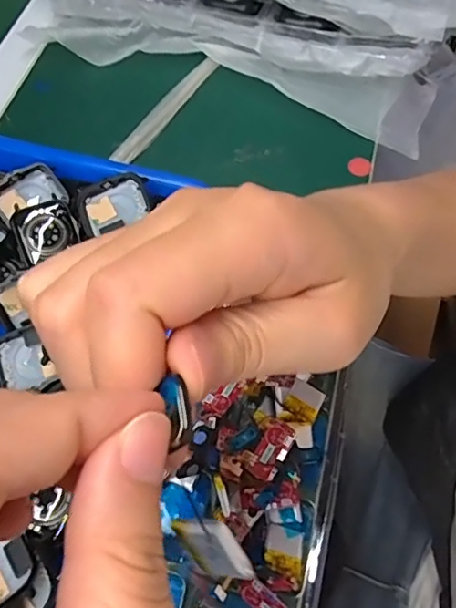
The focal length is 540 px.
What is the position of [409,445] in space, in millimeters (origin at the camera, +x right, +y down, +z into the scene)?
(134, 103, 400)

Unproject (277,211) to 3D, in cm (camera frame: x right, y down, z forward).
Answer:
(1.2, -2.3, 12.9)

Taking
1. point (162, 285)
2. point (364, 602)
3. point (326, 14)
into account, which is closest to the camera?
point (162, 285)

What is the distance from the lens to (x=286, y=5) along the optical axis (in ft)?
1.308

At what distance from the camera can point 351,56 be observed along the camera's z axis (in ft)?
1.279

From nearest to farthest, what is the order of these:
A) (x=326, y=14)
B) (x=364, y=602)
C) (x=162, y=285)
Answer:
(x=162, y=285), (x=326, y=14), (x=364, y=602)

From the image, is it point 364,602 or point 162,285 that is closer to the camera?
point 162,285

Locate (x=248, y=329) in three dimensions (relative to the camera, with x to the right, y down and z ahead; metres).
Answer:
(0.005, 0.006, 0.133)

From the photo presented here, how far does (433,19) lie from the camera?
368 mm

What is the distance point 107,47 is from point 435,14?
0.839ft

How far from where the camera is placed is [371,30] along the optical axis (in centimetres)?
38.4

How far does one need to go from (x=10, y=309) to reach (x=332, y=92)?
0.933 feet

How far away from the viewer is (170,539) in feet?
0.883

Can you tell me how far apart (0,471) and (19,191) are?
29.4 centimetres

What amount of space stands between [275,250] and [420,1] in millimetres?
339

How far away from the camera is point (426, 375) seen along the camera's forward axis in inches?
17.71

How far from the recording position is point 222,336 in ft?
0.419

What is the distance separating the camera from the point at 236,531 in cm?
27.1

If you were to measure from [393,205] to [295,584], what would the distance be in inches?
7.25

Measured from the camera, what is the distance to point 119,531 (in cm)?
8.7

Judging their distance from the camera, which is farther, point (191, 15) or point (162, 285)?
point (191, 15)

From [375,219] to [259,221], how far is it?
73 millimetres
